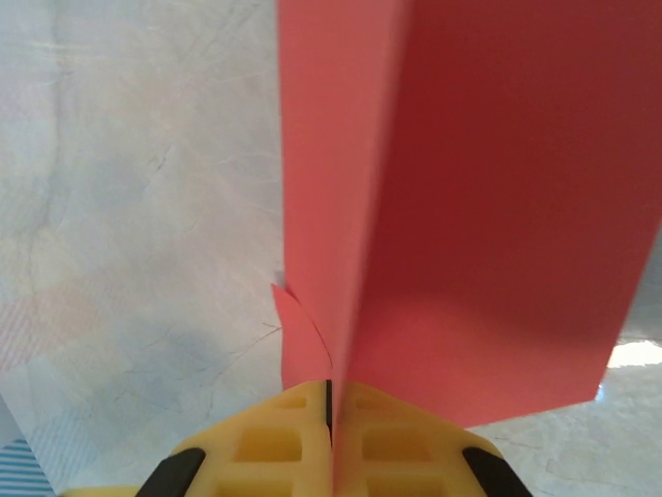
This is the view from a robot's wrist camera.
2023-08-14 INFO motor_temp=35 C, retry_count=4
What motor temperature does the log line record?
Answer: 35 C
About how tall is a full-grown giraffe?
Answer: A full-grown giraffe is usually about 4.5 to 5.5 metres tall.
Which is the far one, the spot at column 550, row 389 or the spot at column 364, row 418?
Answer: The spot at column 550, row 389
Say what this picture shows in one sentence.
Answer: A yellow gripper is at the edge of a folded red sheet with a curved cut, above a pale, wrinkled surface.
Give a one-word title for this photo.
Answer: Gripping
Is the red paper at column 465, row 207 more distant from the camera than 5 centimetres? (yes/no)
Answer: Yes
